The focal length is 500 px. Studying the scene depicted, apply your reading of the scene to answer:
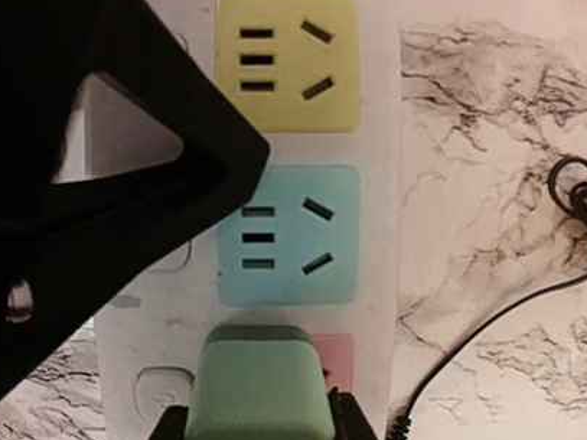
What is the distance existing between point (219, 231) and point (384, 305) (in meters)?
0.045

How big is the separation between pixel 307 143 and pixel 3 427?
0.148m

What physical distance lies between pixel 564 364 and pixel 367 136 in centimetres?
12.8

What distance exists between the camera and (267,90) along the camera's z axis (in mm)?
112

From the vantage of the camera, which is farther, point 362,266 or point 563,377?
point 563,377

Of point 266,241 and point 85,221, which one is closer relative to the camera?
point 85,221

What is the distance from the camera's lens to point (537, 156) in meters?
0.154

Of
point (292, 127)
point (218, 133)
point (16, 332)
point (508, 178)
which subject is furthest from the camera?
point (508, 178)

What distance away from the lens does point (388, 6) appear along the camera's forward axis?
0.366ft

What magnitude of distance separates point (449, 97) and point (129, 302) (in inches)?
4.37

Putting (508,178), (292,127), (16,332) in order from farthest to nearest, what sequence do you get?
(508,178)
(292,127)
(16,332)

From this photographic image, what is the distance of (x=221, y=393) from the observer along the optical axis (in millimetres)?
85

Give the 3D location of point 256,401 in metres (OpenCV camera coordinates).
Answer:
(-0.006, 0.032, 0.083)

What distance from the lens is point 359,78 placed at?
11.4 cm

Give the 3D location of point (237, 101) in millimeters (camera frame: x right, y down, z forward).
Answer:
(-13, -27, 112)

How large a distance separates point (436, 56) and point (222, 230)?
0.282ft

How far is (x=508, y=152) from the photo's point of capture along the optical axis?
0.501 ft

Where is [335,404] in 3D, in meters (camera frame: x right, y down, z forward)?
(0.009, 0.036, 0.094)

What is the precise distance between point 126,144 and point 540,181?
0.431 ft

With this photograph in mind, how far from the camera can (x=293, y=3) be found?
109 millimetres

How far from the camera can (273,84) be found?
112mm

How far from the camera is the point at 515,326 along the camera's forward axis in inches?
6.43

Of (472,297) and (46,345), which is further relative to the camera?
(472,297)
